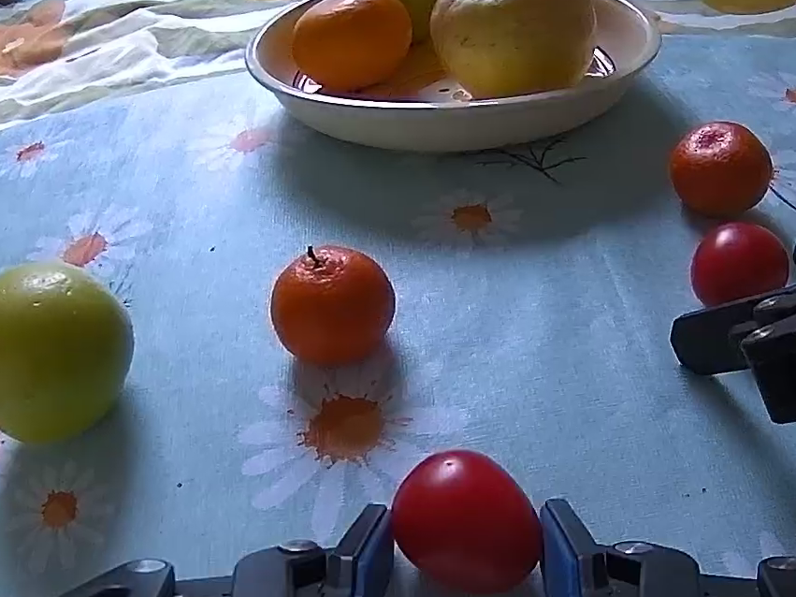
Q1. Would a gripper moving from the green apple to the red tomato at (x=467, y=522) need to go rightward in the frame?
Options: yes | no
A1. yes

Q2. Rotating the image by a full turn, which half holds the green apple, right or left?
Options: right | left
A2. left

